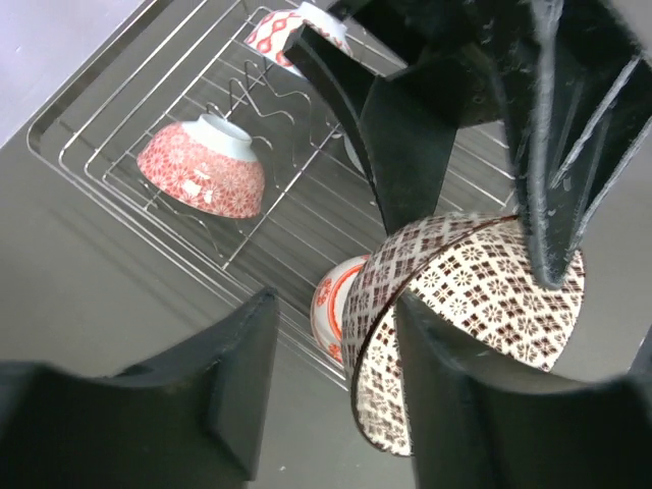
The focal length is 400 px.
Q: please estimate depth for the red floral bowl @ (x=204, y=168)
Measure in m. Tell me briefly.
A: Roughly 0.318 m.
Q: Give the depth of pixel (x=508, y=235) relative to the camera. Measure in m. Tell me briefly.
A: Maybe 0.160 m.
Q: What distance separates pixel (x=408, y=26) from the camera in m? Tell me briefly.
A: Close to 0.176 m.
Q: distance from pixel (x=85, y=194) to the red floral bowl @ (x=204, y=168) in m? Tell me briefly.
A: Roughly 0.219 m in a straight line.
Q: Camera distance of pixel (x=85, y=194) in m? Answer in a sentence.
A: Pixel (x=85, y=194) sits about 0.446 m away.
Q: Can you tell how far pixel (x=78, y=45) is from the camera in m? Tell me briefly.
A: About 0.478 m from the camera.
